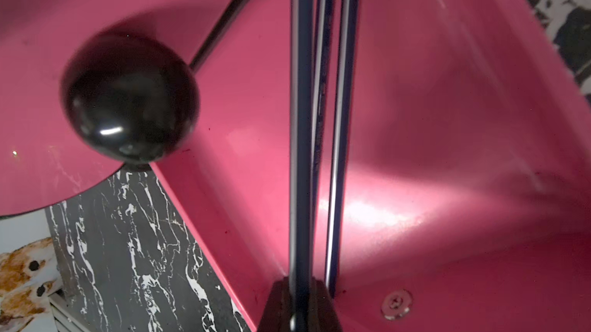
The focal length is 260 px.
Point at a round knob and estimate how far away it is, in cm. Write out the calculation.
Location: (130, 89)
Edge pixels: (105, 154), (155, 42)
Size in the image = √((155 − 105)² + (154 − 42)²) = 123 px
Real size ≈ 2.7 cm
Depth = focal length × real size ÷ size in the image = 260 × 2.7 ÷ 123 = 5.7 cm
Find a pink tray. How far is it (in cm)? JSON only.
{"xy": [499, 215], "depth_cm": 11.1}
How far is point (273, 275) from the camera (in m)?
0.170
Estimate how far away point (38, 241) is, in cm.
43.5
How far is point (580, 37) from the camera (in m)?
0.093
